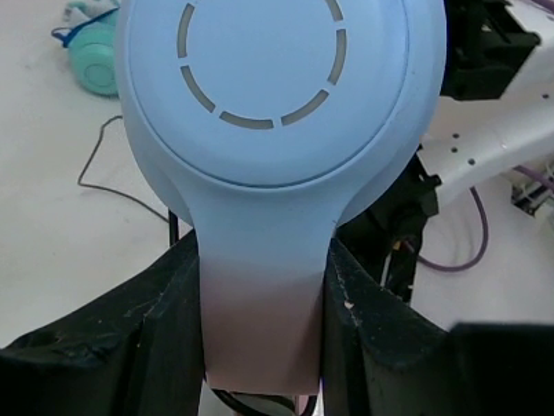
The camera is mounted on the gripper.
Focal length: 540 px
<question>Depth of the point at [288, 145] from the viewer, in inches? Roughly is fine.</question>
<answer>4</answer>
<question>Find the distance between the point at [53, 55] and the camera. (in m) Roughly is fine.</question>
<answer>0.67</answer>
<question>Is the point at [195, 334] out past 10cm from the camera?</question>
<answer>Yes.</answer>
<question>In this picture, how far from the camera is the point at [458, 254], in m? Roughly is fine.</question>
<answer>0.74</answer>
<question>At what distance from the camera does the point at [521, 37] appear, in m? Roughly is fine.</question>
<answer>0.40</answer>
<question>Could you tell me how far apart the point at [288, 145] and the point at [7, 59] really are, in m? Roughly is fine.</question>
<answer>0.65</answer>
